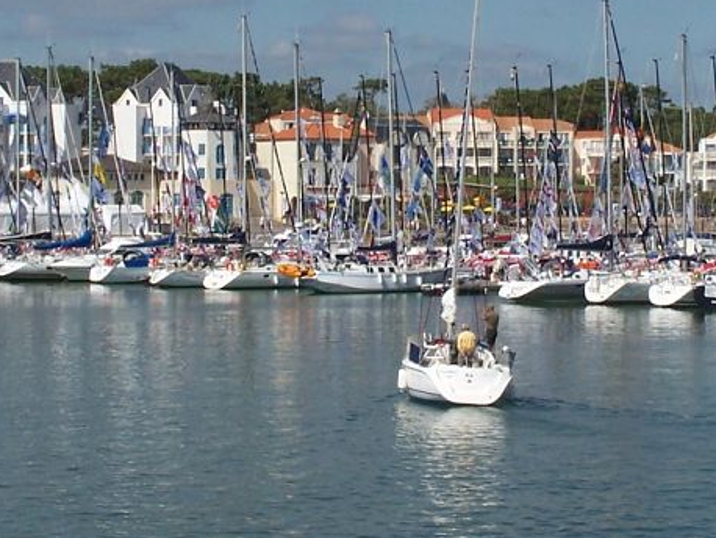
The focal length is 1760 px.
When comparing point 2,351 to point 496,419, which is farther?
point 2,351

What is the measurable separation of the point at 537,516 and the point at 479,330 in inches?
1385

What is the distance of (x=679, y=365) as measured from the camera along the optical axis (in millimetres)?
60819

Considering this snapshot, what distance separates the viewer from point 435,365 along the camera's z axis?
4953cm

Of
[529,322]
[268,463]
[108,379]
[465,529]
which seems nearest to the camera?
[465,529]

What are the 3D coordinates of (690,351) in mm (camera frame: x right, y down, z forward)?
(12391, 3067, 65387)

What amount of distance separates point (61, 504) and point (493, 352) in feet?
52.8

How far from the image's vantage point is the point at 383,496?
38.4 m

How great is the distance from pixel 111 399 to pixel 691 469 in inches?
809

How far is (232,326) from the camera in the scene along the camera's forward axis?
80.0 meters

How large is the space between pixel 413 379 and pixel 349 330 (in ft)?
84.0

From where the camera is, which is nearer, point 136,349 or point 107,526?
point 107,526

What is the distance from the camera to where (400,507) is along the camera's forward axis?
37.2 metres

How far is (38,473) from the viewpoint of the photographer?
41.7 m

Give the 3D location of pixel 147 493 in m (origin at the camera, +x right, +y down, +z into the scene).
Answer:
(-4.59, 4.90, 39.15)

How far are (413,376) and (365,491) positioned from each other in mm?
12107

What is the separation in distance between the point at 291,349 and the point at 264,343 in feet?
10.4

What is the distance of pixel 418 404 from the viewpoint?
51.0 meters

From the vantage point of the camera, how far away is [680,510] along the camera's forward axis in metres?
36.3

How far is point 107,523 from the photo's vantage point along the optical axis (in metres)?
36.0

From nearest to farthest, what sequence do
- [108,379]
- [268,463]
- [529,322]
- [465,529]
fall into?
[465,529]
[268,463]
[108,379]
[529,322]

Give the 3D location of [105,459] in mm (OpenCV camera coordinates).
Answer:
(-6142, 4611, 43557)

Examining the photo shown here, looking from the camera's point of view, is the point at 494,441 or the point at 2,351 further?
the point at 2,351
